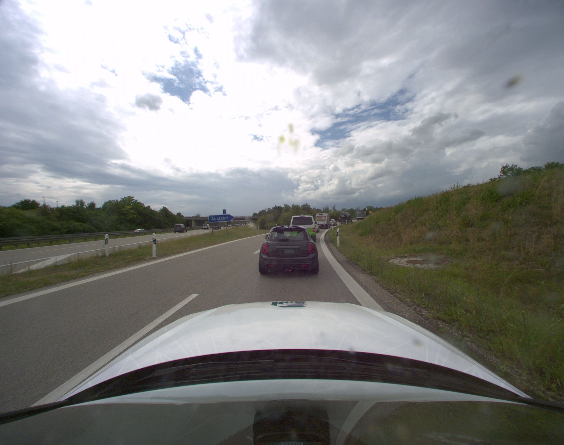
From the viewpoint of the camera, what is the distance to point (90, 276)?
6153 mm

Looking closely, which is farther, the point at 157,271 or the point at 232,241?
the point at 232,241

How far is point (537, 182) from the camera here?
8.05 m

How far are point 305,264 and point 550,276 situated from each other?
5.46 metres

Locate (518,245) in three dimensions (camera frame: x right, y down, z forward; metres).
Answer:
(6.81, 0.69, 6.19)

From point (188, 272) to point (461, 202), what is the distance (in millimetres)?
12943

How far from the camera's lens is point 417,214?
14.0m

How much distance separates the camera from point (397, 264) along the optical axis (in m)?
7.06

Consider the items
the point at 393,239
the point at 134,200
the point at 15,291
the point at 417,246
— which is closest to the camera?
the point at 15,291

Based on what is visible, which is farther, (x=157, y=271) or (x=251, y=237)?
(x=251, y=237)

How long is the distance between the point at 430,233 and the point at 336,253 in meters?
4.78

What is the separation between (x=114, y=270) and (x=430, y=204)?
1697 cm

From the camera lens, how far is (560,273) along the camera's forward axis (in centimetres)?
435

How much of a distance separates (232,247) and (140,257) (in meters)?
4.87

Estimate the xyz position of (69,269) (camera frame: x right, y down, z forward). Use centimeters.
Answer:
(-738, 161, 720)

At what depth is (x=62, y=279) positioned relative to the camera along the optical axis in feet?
18.8

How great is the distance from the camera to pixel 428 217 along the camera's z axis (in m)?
12.2

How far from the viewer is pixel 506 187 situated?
895 cm

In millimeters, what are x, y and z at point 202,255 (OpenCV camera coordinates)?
(-3911, 1587, 9888)

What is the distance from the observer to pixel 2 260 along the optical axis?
406 inches

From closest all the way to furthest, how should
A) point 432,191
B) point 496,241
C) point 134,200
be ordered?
point 496,241, point 432,191, point 134,200

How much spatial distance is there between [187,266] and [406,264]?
7272 millimetres

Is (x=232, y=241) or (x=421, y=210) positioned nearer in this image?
(x=421, y=210)
